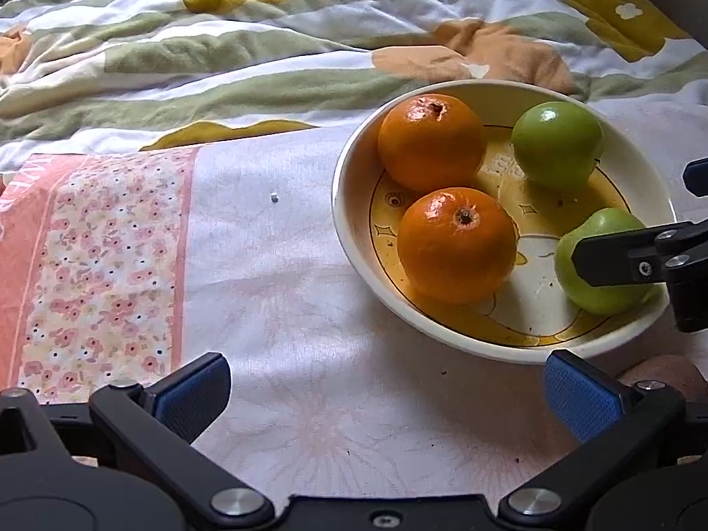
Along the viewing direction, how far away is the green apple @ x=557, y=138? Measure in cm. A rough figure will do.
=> 27
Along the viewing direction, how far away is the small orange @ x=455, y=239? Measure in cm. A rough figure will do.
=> 23
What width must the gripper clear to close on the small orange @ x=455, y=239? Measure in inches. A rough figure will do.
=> 2
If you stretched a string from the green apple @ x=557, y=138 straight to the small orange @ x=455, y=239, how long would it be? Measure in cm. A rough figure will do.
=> 10
